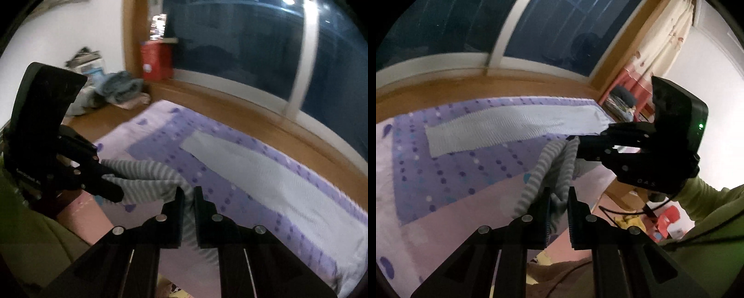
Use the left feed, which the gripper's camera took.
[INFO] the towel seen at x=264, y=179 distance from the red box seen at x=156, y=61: 64.4 cm.
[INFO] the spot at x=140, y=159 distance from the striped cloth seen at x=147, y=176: 24.3 cm.
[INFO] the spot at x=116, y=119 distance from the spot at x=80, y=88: 45.4 cm.
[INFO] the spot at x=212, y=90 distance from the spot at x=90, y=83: 91.3 cm.
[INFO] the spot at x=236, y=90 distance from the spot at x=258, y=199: 40.2 cm.
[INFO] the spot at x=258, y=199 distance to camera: 27.6 cm.
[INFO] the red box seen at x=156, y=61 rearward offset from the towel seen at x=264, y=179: 23.0 cm.
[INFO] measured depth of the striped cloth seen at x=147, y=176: 13.4 cm.
